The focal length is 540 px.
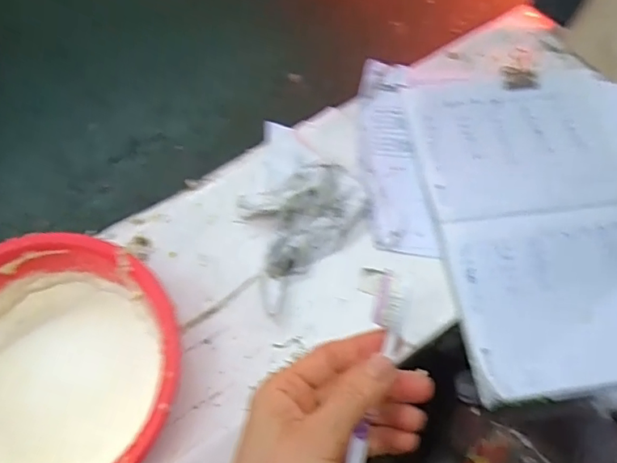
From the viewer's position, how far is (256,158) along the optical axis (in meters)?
0.52

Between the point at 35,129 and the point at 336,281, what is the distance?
0.36 metres

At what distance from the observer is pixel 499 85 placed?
55.9 cm

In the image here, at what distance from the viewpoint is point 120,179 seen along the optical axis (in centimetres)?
54.3

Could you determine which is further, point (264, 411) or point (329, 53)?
point (329, 53)

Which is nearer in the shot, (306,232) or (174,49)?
(306,232)

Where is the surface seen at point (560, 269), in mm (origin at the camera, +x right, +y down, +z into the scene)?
(220, 34, 474)

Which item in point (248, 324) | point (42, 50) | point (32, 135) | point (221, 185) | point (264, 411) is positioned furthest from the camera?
point (42, 50)

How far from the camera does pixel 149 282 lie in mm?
388

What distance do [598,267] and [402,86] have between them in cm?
25.3

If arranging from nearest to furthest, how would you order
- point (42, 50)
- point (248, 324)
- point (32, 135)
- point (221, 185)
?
point (248, 324) → point (221, 185) → point (32, 135) → point (42, 50)

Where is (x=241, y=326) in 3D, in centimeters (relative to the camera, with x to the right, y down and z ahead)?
(-5.7, 8.0, 45.2)

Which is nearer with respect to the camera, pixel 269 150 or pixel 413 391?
pixel 413 391

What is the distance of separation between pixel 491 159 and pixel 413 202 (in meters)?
0.10

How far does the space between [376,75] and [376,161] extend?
0.10 metres

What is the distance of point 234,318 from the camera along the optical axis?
1.491 ft

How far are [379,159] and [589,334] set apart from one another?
23.5 cm

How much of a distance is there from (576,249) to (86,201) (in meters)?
0.46

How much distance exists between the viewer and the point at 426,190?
0.50 meters

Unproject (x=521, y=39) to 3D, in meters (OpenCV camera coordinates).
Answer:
(0.234, -0.210, 0.592)

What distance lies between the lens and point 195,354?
1.435 ft

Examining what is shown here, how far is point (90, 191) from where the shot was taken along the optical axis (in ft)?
1.75

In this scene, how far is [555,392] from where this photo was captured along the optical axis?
0.43m
